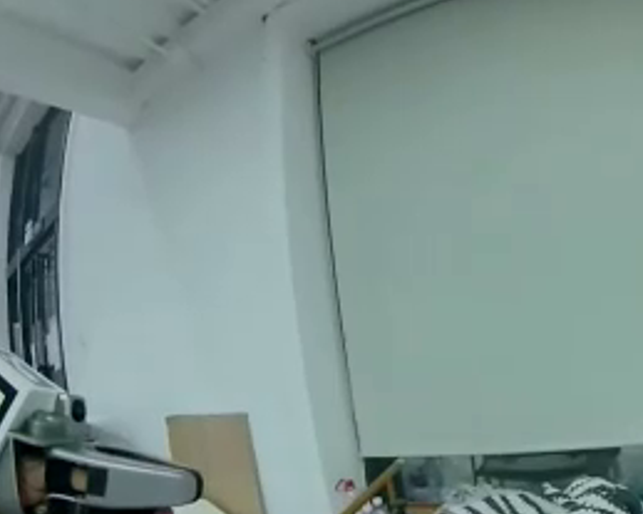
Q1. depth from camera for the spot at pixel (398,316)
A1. The spot at pixel (398,316) sits about 134.7 centimetres away.

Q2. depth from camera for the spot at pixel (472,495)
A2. The spot at pixel (472,495) sits about 80.8 centimetres away.

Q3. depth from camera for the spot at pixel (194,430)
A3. The spot at pixel (194,430) sits about 171.1 centimetres away.

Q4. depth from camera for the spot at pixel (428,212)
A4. The spot at pixel (428,212) sits about 132.8 centimetres away.

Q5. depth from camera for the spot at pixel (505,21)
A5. The spot at pixel (505,21) sits about 125.6 centimetres away.

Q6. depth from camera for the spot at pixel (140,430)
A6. The spot at pixel (140,430) sits about 204.8 centimetres away.

